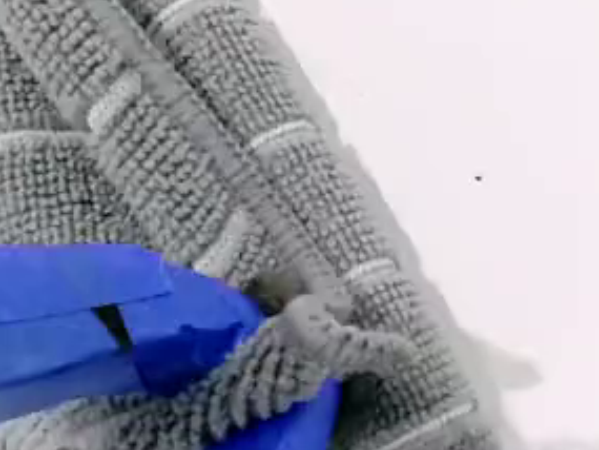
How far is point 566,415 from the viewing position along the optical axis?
0.443ft

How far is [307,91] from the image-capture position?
15.0 centimetres

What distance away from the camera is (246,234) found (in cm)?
14.6

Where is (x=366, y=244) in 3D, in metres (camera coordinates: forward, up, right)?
(0.146, -0.003, 0.010)

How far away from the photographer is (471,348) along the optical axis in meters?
0.14

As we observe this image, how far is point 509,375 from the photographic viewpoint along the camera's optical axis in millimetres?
139

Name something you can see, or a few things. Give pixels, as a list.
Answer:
- towel [76, 70]

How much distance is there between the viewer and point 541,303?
0.14 metres

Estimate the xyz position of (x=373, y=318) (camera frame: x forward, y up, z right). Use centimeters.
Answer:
(14.5, -1.4, 1.1)

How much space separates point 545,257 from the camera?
134 mm

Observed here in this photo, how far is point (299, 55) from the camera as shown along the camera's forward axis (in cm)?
15.0
